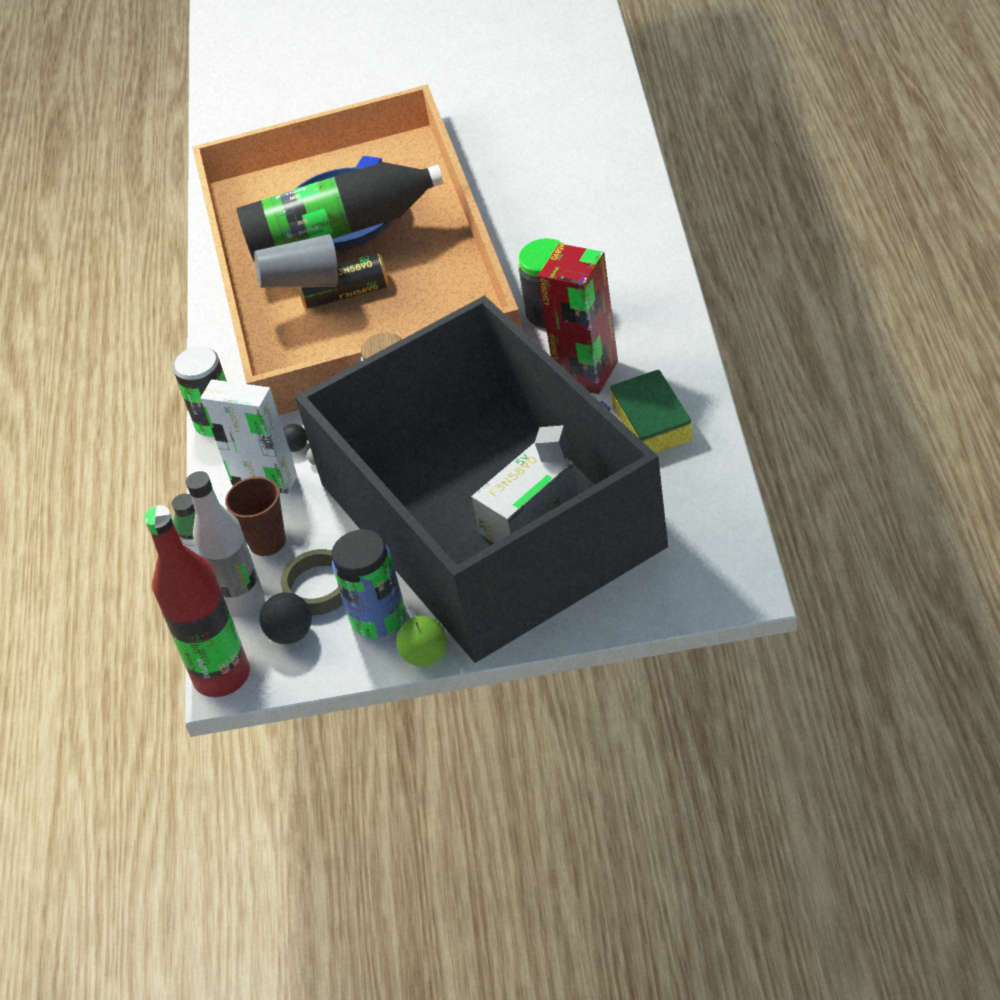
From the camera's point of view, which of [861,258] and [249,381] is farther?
[861,258]

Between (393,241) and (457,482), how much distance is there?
544mm

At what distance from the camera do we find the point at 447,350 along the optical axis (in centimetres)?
254.0

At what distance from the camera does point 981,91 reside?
4.090 m

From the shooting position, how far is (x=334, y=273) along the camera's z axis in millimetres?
2727

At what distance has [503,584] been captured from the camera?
2261mm

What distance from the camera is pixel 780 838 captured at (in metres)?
2.886

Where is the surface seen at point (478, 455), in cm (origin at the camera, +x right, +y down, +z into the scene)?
(-3.0, -6.1, 256.4)

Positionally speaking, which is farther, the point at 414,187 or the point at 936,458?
the point at 936,458

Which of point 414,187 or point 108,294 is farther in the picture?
point 108,294

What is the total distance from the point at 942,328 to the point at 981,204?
38.6cm

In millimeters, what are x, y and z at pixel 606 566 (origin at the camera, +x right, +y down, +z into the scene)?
(135, 84, 2357)

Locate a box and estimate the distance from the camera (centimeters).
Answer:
(522, 494), 240.1 centimeters

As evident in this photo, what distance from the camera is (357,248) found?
9.545ft

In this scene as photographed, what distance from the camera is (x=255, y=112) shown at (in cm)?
320.6

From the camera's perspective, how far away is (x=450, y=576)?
2.214 metres

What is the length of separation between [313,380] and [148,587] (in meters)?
0.930

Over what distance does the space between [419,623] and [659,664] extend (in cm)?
93.0

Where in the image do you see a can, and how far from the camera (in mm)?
[349,282], 2794 mm
